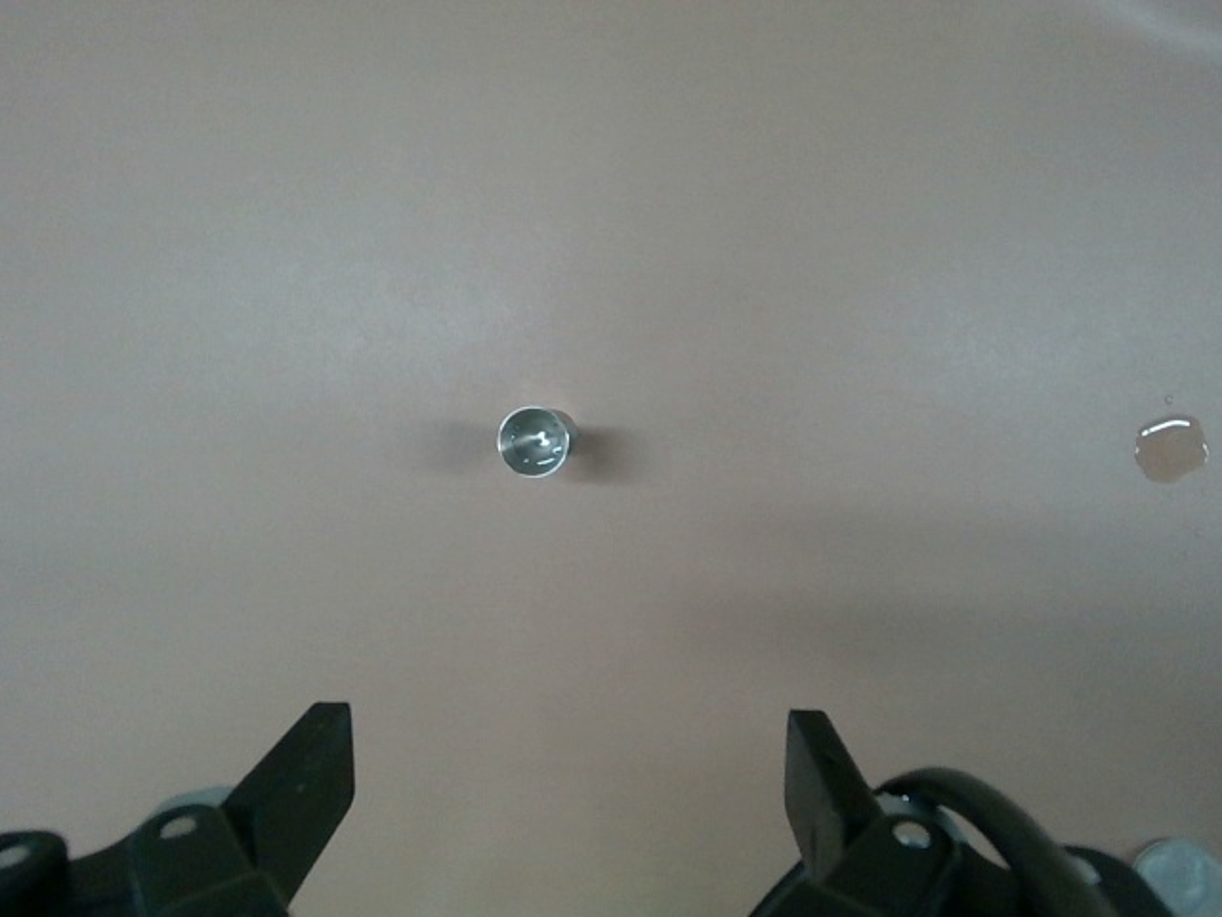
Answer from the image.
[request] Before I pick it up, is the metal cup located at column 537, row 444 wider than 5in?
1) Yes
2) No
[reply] 2
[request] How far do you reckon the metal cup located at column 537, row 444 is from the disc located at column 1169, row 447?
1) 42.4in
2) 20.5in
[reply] 2
